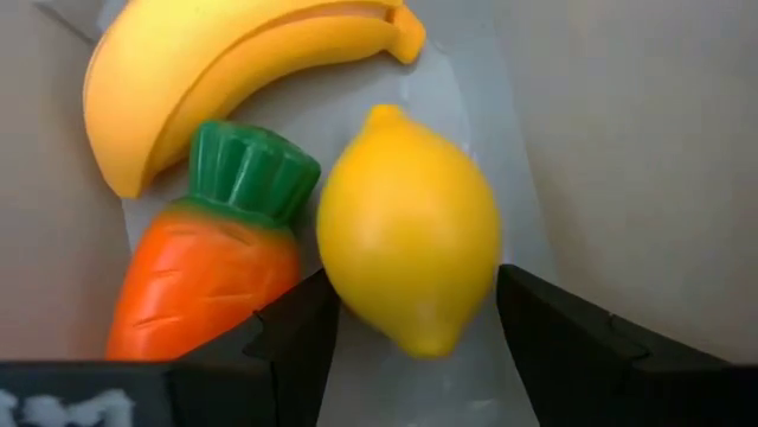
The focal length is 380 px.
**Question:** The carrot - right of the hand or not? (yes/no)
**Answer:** no

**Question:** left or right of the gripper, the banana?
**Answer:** left

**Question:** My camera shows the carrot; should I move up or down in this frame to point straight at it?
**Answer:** up

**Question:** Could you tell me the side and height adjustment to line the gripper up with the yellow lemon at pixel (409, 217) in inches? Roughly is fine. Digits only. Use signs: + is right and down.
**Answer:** [0, -1]

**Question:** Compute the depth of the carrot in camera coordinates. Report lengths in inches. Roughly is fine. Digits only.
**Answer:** 3

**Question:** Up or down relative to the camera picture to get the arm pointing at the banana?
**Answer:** up

